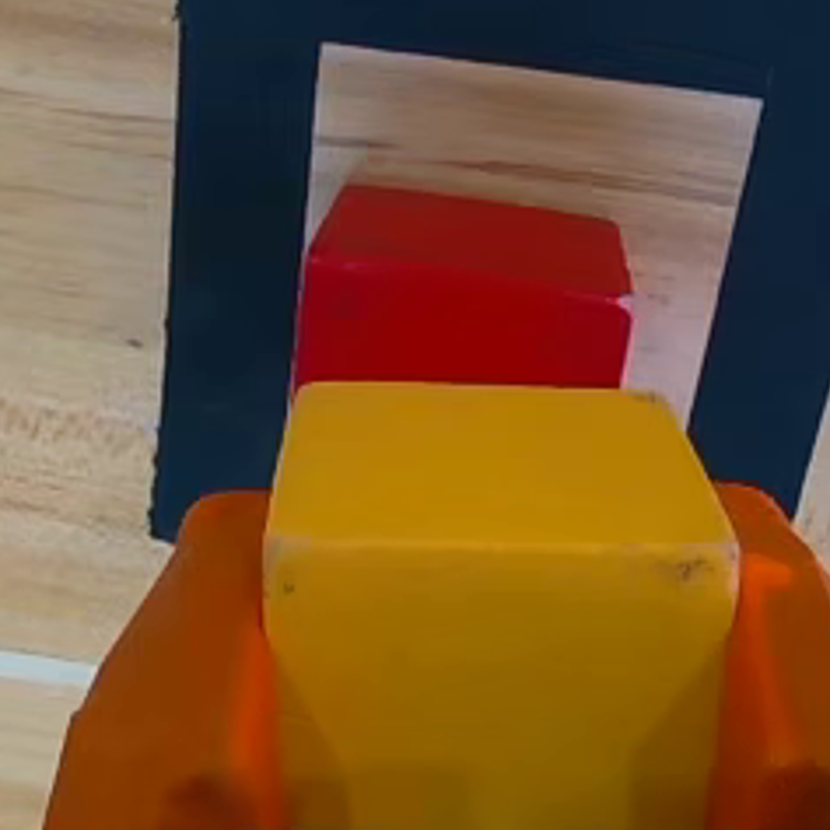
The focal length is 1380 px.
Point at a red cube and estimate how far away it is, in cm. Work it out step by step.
Location: (467, 292)
Endpoints: (302, 291), (628, 280)
Size in pixels = sqrt((628 - 302)**2 + (291 - 280)**2) = 326 px
True size ~ 4.0 cm
Depth = focal length * true size / size in pixels = 1380 * 4.0 / 326 = 16.9 cm
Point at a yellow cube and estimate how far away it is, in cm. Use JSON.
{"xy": [495, 590], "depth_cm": 11.5}
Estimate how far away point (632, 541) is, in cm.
11.5
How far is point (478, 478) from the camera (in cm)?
12.4
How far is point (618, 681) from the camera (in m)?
0.119
